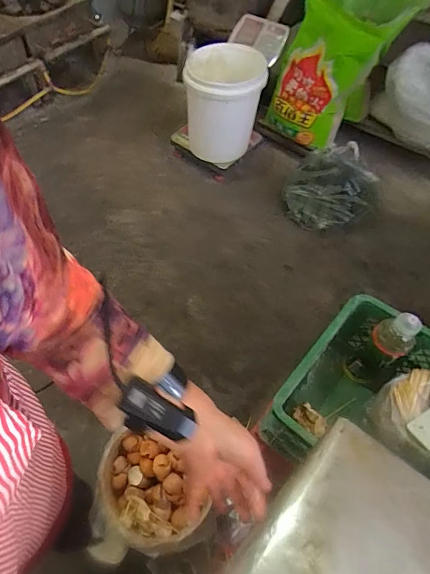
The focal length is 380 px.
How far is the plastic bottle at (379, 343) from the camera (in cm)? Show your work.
Opposite edges: (347, 374), (418, 317)
True size ≈ 18.1 cm
Size in the image = √((418 − 347)² + (374 − 317)²) = 91 px
Distance = focal length × true size ÷ size in the image = 380 × 18.1 ÷ 91 = 75.6 cm
